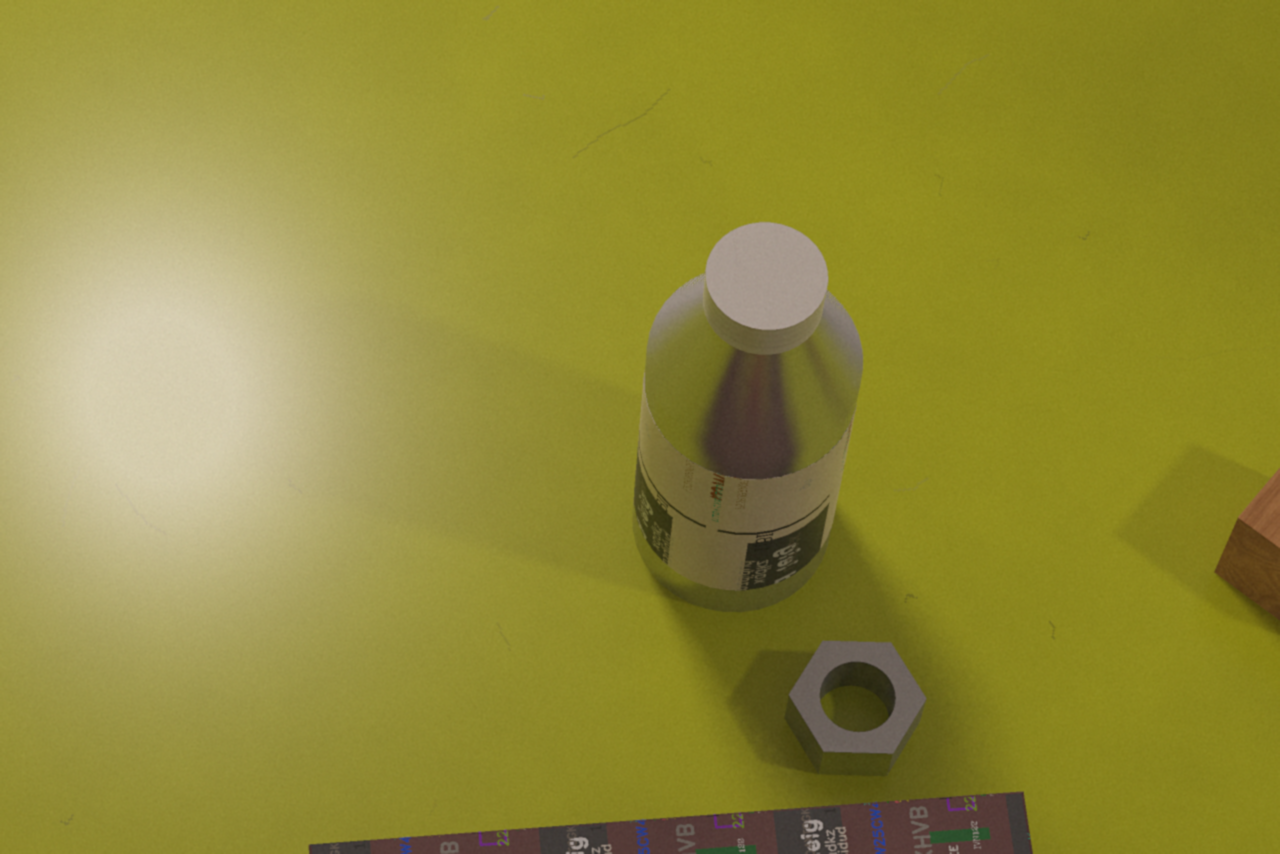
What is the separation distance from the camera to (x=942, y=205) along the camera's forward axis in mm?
1055

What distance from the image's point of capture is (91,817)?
0.959 meters

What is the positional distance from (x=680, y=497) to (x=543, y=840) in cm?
9.6

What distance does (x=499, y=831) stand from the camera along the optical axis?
0.923 meters

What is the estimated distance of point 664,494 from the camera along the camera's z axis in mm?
949

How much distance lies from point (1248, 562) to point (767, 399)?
6.64 inches

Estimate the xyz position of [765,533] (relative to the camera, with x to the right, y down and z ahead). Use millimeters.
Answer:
(33, 28, 949)

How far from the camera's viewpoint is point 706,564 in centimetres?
96.8

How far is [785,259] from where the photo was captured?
88.2 cm

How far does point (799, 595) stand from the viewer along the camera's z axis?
39.23 inches

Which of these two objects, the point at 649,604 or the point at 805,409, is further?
the point at 649,604

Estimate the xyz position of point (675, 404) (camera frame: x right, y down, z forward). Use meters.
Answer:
(0.009, -0.006, 0.907)

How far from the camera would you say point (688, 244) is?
41.16 inches

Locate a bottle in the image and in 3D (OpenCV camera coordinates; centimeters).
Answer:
[745,423], at (2.6, -0.1, 90.0)

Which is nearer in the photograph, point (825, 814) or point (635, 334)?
point (825, 814)

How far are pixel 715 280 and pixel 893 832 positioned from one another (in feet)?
0.510

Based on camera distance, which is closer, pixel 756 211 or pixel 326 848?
pixel 326 848

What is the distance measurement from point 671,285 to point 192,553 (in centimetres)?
15.9
